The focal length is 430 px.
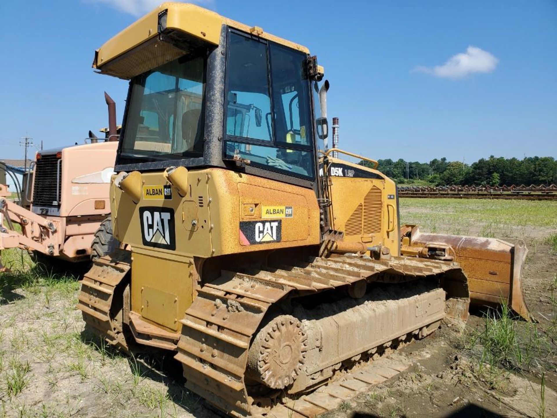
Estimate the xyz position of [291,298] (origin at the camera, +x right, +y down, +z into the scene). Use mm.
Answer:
(110, 741, 3590)

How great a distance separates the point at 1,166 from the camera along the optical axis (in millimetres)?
7250

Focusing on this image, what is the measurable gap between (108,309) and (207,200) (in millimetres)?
1671

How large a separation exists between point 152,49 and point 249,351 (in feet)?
8.26

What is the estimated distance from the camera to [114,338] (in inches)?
162

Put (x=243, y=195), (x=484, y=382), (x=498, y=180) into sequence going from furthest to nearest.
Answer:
(x=498, y=180) → (x=484, y=382) → (x=243, y=195)

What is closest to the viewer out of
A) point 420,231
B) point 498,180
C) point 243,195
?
point 243,195

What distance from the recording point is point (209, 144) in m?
3.25

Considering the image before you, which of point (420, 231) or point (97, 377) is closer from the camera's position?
point (97, 377)

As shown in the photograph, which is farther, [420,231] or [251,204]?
[420,231]

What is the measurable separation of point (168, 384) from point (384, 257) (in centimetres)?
247

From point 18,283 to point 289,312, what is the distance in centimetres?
604

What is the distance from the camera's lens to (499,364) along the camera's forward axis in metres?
4.41

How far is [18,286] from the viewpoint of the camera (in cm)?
728

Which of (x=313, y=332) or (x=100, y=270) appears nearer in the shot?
(x=313, y=332)

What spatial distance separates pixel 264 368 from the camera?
9.87ft

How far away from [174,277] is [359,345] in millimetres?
1857

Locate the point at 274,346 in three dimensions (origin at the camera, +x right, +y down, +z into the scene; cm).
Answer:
(-3, 98, 308)

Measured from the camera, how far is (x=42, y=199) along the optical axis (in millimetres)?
7602

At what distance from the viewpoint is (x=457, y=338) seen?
522cm

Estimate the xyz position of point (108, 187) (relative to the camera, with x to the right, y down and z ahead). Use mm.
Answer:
(-2997, -381, 7621)

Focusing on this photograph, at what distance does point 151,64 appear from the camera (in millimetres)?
3854

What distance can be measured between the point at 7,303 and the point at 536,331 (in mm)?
7207
